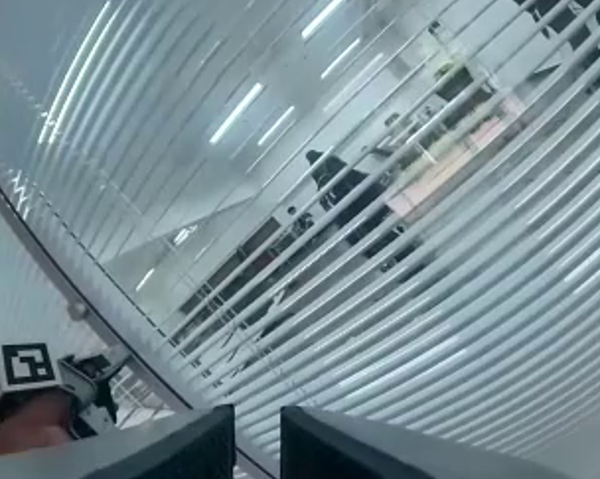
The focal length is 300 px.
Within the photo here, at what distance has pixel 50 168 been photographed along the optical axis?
1.060ft

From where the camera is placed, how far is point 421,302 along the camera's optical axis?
293 millimetres

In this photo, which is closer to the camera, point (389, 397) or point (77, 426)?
point (77, 426)

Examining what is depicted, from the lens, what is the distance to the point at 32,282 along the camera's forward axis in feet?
1.259

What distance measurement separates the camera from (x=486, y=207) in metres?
0.257

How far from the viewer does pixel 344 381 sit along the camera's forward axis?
0.333 metres

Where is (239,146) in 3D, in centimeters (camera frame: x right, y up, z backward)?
(-5.7, 9.1, -28.1)

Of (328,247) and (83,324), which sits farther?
(83,324)

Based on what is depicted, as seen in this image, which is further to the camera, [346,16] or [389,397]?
[389,397]

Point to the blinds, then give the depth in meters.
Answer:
(447, 146), 0.249 meters

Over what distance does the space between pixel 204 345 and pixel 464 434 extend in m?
0.358

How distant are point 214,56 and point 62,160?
250mm

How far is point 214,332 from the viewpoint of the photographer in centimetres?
34.9

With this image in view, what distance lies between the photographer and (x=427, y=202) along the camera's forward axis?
266 mm

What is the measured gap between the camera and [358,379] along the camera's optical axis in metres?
0.329

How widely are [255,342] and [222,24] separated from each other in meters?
0.347

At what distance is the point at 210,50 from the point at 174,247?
216 mm

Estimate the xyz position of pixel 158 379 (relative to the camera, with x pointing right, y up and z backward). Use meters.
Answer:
(-0.200, -0.204, -0.373)
